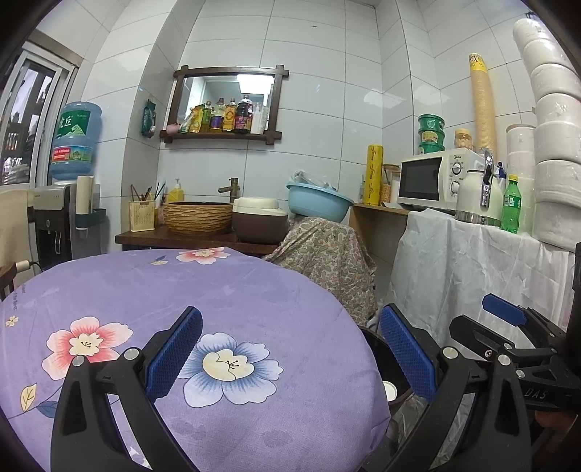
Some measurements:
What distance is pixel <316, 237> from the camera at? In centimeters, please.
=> It's about 93 cm away.
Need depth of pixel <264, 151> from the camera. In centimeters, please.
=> 127 cm, roughly.
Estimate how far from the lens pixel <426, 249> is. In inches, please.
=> Around 26 in.
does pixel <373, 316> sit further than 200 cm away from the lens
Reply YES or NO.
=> NO.
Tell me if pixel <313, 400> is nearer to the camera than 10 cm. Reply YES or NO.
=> NO.
